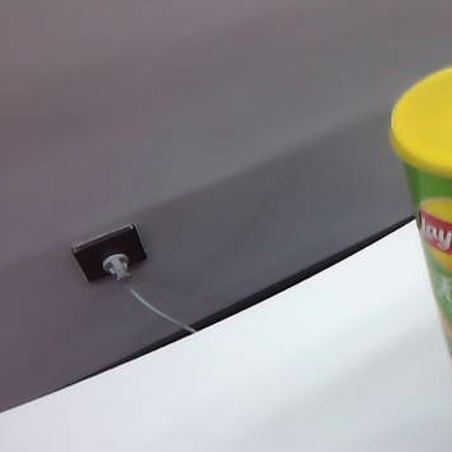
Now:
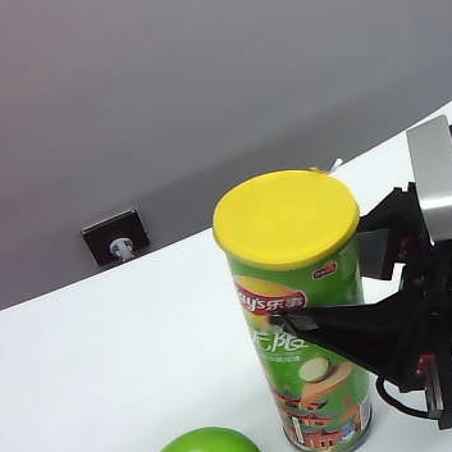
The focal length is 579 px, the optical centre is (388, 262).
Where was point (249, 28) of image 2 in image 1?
[276, 36]
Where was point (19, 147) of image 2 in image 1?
[6, 165]
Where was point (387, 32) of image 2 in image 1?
[423, 40]
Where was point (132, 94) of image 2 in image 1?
[139, 106]
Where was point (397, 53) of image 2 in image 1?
[430, 61]
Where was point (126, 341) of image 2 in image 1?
out of view
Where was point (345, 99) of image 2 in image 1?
[369, 109]
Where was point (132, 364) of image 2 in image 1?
out of view
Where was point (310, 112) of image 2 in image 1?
[331, 122]
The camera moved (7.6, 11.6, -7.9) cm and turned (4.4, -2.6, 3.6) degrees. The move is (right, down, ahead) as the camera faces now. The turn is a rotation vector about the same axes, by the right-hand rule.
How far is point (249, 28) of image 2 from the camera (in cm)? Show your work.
Same point in image 1: (276, 36)
Lens distortion: small
Without the rotation = (276, 36) rotated by (-4.4, 2.6, -3.6) degrees = (293, 94)
Shift in y = 94 - 28 = 66 px
Pixels from centre = 94 - 262 = -168 px
Depth = (focal length * move down - pixels from centre * move ahead) / shift = (579 * 11.6 - (-168) * (-7.9)) / 66 = (6716.4 - 1327.2) / 66 = 5389.2 / 66 = 81.7 cm
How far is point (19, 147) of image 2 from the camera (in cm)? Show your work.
Same point in image 1: (6, 165)
Lens distortion: small
Without the rotation = (6, 165) rotated by (-4.4, 2.6, -3.6) degrees = (42, 235)
Shift in y = 235 - 147 = 88 px
Pixels from centre = 235 - 262 = -27 px
Depth = (focal length * move down - pixels from centre * move ahead) / shift = (579 * 11.6 - (-27) * (-7.9)) / 88 = (6716.4 - 213.3) / 88 = 6503.1 / 88 = 73.9 cm
